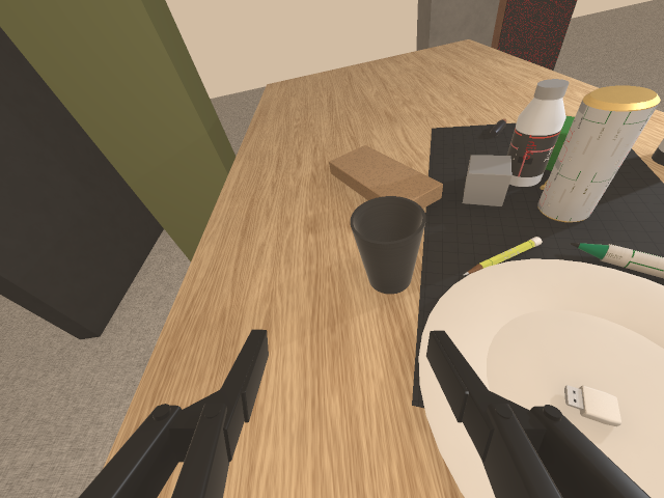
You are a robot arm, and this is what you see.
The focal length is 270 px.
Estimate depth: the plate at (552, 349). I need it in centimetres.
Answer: 23.1 cm
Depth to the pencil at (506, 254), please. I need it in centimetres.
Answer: 30.0 cm
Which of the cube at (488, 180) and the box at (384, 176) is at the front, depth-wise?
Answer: The cube
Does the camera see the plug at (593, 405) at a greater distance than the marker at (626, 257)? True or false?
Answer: False
